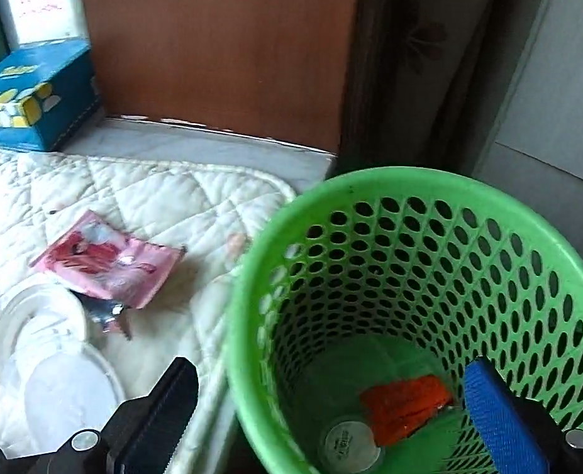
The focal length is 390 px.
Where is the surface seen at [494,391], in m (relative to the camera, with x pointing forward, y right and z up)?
(0.085, 0.053, -0.040)

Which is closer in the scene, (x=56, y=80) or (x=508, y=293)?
(x=508, y=293)

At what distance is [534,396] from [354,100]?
31.3 centimetres

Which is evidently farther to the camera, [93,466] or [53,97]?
[53,97]

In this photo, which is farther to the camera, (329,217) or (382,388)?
(382,388)

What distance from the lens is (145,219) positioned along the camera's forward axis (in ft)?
1.06

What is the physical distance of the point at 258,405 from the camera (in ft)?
0.59

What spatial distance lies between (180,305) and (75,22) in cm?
87.8

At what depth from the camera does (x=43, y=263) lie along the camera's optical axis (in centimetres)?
27.1

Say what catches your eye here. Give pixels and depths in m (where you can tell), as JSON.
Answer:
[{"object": "green perforated basket", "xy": [573, 272], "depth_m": 0.238}, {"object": "blue tissue box", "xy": [26, 96], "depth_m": 0.340}, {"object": "orange wrapper", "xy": [407, 400], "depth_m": 0.356}, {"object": "pink wrapper", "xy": [109, 258], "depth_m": 0.286}, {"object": "clear plastic cup", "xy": [350, 444]}]

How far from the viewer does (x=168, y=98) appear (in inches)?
15.57

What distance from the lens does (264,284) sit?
0.24 meters

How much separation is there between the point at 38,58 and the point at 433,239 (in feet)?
1.81

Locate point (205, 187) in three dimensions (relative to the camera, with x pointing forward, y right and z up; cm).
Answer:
(34.9, -7.9, 4.6)

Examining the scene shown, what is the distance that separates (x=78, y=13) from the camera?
2.395 ft

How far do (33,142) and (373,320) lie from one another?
1.498 ft

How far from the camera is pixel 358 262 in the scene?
34.2 cm

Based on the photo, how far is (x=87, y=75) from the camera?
41.6cm
